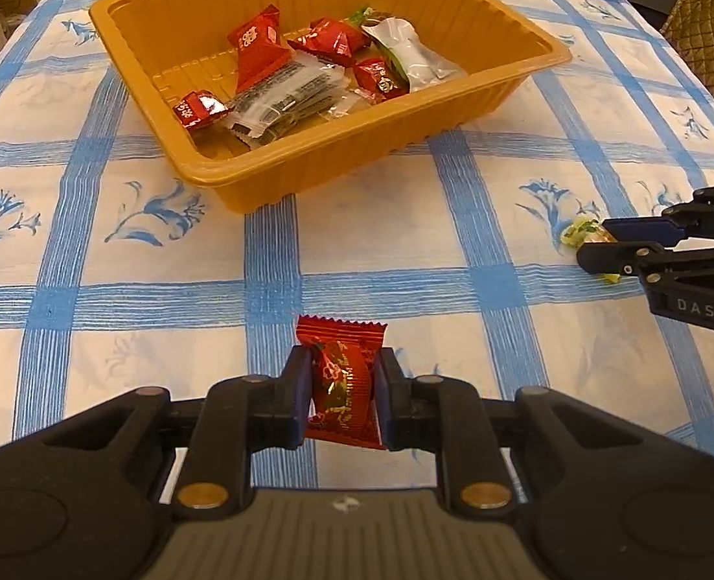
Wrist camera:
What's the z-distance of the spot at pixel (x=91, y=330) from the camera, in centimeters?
Depth: 21.1 cm.
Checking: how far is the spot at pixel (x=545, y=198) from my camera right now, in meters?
It's about 0.293 m away.
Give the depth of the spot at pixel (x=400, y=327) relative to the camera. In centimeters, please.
Looks like 23.5 cm.
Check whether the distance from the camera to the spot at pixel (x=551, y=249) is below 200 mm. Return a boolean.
false
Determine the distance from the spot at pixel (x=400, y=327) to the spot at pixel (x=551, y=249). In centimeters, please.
Around 11.1 cm.
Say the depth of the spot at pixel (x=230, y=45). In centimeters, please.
About 33.2 cm.
